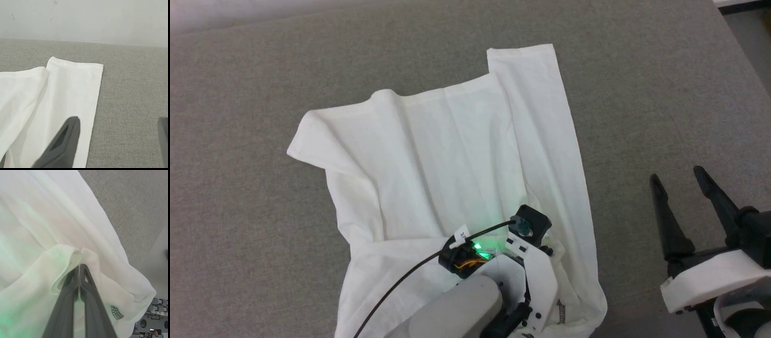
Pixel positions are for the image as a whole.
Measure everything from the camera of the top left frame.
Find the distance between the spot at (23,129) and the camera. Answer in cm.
Depth: 28.6 centimeters.
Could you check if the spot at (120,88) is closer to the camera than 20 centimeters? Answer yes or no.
No
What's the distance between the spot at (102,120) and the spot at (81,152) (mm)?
It comes to 58 millimeters.
